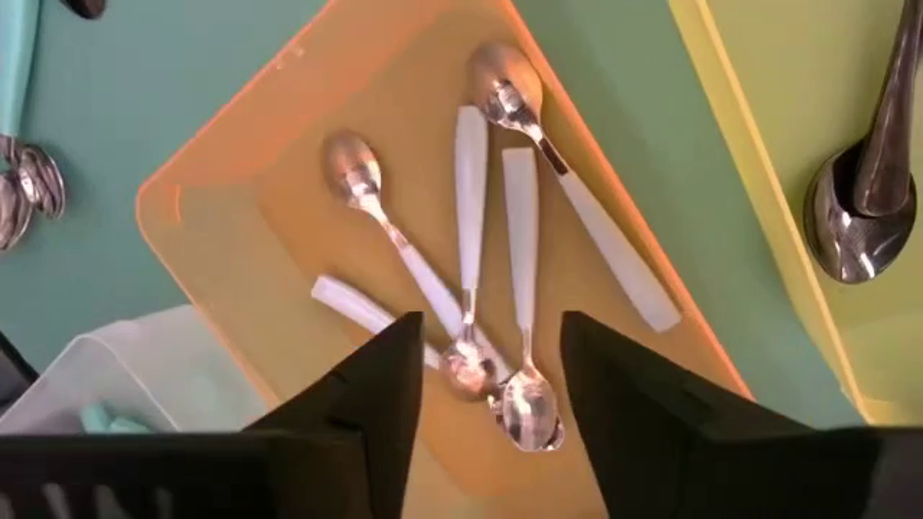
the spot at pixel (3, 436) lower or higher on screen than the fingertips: lower
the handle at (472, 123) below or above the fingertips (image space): above
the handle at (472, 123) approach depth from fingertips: 12.8cm
